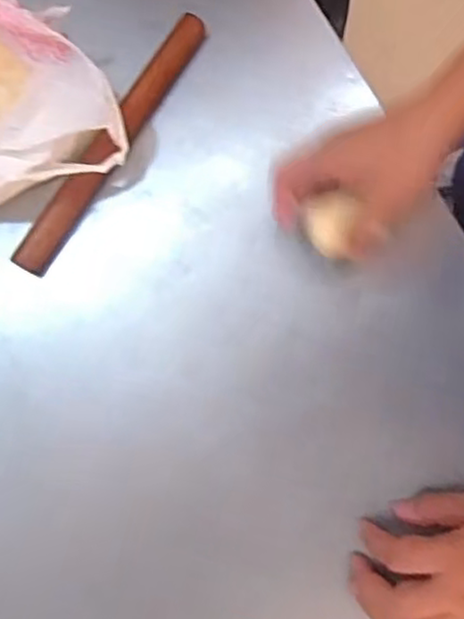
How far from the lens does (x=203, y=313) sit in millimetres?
606

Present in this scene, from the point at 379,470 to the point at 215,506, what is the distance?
0.137 metres

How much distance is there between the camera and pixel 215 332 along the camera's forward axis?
606 millimetres

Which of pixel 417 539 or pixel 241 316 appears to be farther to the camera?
pixel 241 316

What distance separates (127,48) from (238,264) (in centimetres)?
23.8

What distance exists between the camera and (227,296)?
60.8 cm

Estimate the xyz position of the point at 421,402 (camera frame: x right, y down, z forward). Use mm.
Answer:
(162, 75, 613)

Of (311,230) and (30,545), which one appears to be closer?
(311,230)

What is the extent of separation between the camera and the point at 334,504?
606mm

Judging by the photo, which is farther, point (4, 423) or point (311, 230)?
point (4, 423)

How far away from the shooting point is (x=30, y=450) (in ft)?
1.977

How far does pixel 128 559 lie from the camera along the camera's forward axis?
1.991 feet

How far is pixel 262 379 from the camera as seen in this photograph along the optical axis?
0.609 metres

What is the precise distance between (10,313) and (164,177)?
0.176 metres

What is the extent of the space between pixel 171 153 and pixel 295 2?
19.3 cm

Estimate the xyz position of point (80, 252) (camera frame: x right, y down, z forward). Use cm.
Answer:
(-13.2, -5.2, 61.4)

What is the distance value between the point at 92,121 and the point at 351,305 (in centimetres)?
27.1

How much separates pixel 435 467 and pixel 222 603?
7.89 inches

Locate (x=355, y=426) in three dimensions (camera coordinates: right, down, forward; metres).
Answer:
(0.104, 0.093, 0.610)

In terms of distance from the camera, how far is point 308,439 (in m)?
0.608

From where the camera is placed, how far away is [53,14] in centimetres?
56.2
